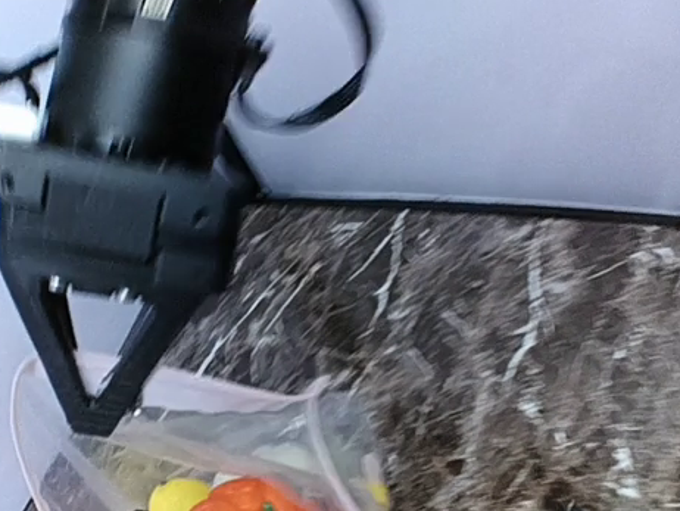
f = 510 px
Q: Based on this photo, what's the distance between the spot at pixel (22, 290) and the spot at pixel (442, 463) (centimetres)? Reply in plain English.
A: The distance separating the spot at pixel (22, 290) and the spot at pixel (442, 463) is roughly 35.1 cm.
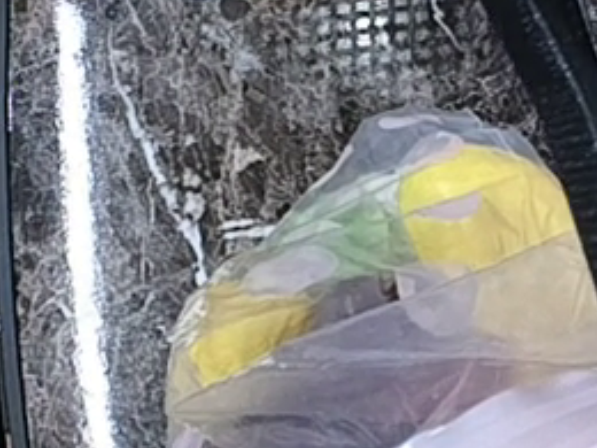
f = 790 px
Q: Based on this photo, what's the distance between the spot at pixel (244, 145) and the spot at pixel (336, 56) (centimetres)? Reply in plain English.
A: The distance separating the spot at pixel (244, 145) and the spot at pixel (336, 56) is roughly 6.7 cm.
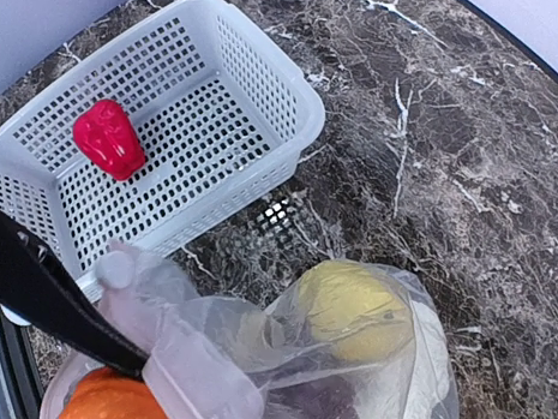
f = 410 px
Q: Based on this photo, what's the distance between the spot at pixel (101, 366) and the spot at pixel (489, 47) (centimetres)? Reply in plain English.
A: The distance separating the spot at pixel (101, 366) and the spot at pixel (489, 47) is roughly 52.4 cm.
